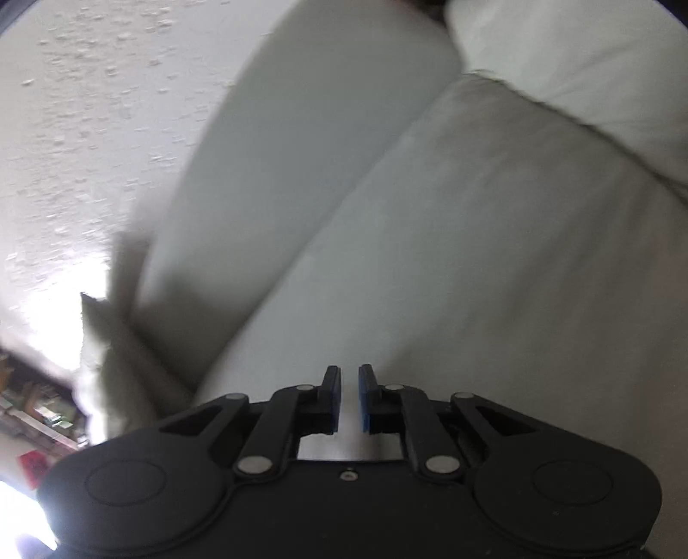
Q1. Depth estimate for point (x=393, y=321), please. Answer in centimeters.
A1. 22.0 cm.

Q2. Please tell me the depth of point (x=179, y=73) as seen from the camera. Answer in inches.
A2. 15.9 in.

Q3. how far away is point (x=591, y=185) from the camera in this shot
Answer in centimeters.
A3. 13.2 cm.

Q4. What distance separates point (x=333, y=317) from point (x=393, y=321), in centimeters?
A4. 8.6 cm.

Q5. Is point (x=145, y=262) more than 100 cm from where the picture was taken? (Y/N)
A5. N.

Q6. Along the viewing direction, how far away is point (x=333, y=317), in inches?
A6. 11.5 in.

